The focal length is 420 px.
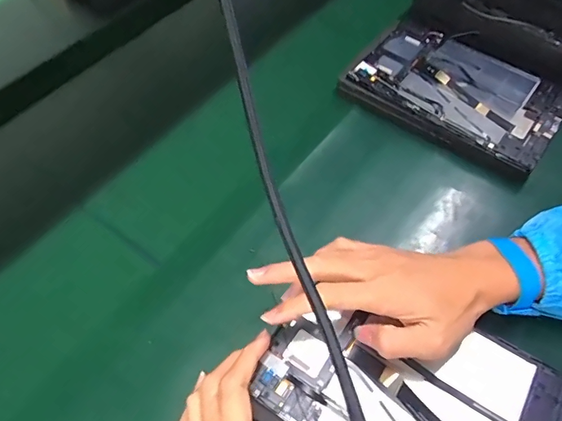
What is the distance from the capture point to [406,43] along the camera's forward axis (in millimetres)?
550

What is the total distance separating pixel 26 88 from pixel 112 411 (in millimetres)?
484

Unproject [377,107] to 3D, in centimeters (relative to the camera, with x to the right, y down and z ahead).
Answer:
(11.8, -12.7, 51.0)

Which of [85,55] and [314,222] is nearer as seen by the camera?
[314,222]

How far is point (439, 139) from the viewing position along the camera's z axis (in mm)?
484

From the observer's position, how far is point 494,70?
1.739 feet

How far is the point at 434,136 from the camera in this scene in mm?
486

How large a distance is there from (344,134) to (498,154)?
6.85 inches

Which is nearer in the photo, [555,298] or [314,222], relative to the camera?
[555,298]

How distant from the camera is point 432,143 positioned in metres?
0.491

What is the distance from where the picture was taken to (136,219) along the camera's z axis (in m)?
0.466

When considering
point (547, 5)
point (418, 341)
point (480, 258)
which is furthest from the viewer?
point (547, 5)

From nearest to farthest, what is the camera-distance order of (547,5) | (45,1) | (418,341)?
(418,341) < (547,5) < (45,1)

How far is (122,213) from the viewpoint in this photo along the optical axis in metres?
0.467

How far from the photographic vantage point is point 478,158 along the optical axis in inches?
18.35

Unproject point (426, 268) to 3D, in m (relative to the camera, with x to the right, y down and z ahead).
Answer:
(0.119, 0.048, 0.338)

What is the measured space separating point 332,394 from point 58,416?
0.249 metres

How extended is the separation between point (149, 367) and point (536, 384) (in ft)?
1.098

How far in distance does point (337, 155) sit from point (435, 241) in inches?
5.84

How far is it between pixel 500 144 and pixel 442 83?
0.107m

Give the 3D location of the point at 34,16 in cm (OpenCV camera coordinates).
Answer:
(-61.8, -48.9, 110.1)

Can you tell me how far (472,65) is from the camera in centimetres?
52.2

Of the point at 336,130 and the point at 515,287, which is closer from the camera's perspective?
the point at 515,287
